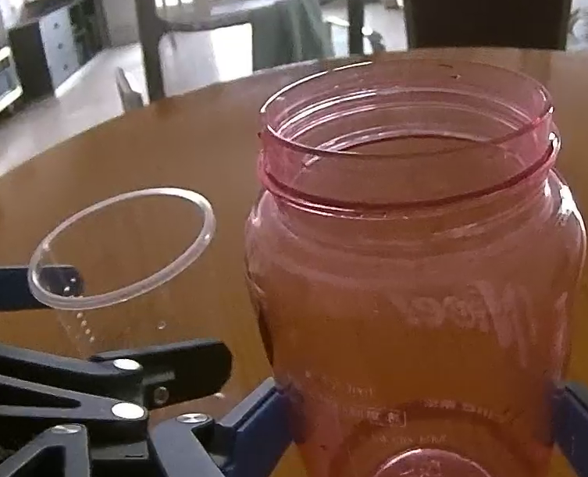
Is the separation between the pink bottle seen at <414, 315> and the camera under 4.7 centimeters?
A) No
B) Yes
A)

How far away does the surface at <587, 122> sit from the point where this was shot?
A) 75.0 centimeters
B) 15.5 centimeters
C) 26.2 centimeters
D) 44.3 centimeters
D)

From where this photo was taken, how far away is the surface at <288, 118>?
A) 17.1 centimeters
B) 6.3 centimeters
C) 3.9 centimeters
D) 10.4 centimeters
D)

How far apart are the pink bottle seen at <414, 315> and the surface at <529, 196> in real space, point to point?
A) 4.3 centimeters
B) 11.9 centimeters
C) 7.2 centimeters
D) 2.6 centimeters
D)

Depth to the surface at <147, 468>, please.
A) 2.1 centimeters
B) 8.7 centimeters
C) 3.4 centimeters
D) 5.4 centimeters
B)

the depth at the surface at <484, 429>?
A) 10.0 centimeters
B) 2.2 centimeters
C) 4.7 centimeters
A)

